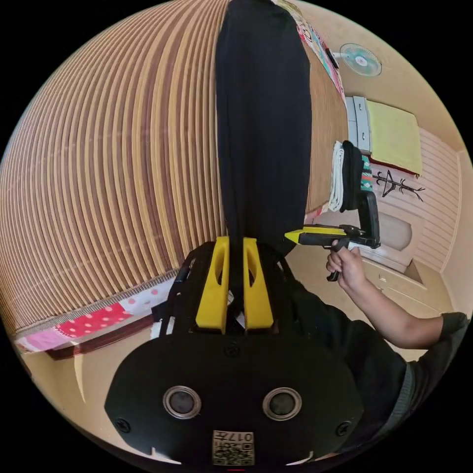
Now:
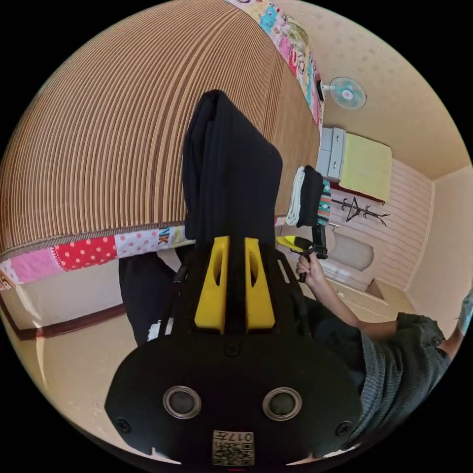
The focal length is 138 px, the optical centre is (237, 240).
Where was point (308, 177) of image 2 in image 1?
[349, 155]
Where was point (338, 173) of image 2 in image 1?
[369, 145]
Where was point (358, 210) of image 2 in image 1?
[394, 184]
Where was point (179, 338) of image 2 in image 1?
on the gripper
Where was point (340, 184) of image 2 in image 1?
[372, 156]
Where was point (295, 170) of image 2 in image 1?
[333, 147]
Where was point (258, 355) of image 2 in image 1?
on the gripper
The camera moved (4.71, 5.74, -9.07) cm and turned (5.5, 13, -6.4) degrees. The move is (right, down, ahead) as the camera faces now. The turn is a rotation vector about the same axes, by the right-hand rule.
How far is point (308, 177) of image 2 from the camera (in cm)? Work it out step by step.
Match in image 1: (349, 155)
Lens distortion: too large to triangulate
Depth ~ 74.7 cm
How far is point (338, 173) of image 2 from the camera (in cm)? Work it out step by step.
Match in image 1: (369, 145)
Lens distortion: too large to triangulate
Depth ~ 153.2 cm
